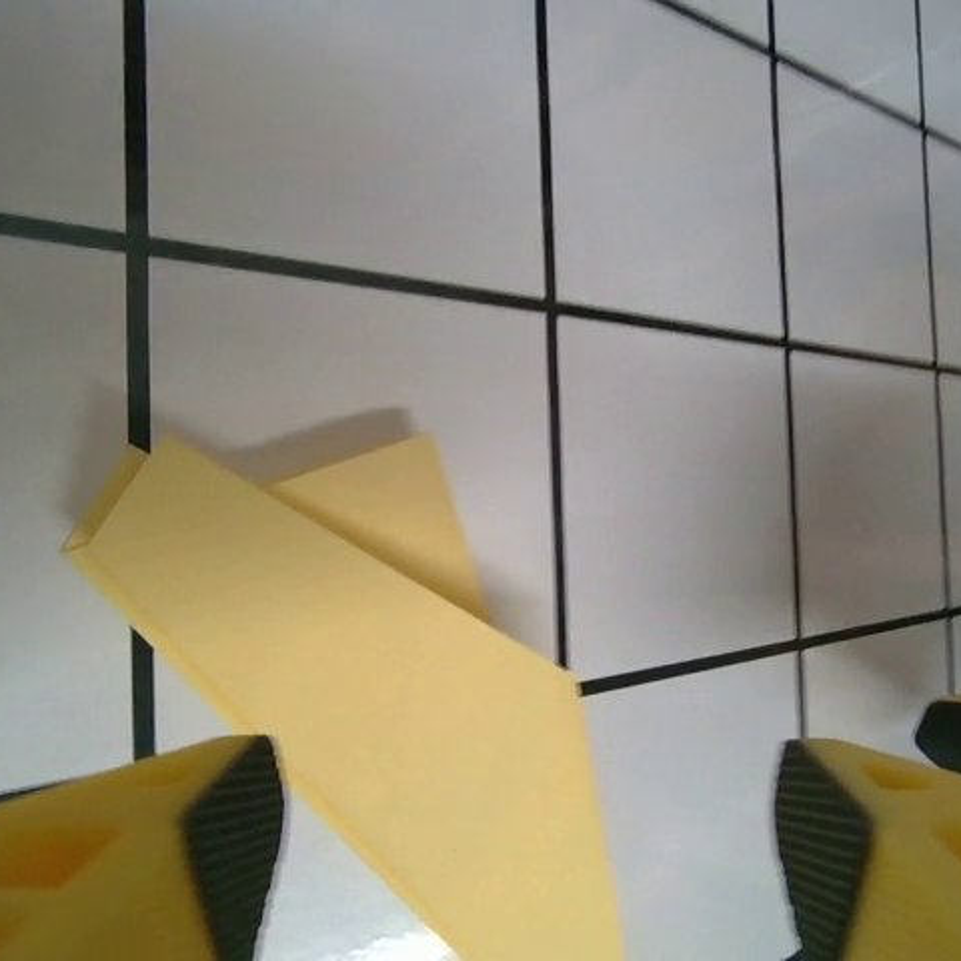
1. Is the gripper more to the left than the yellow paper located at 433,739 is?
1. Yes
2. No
2.
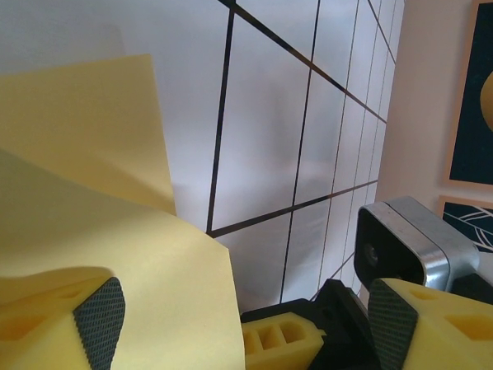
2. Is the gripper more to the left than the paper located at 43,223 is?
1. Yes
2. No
2.
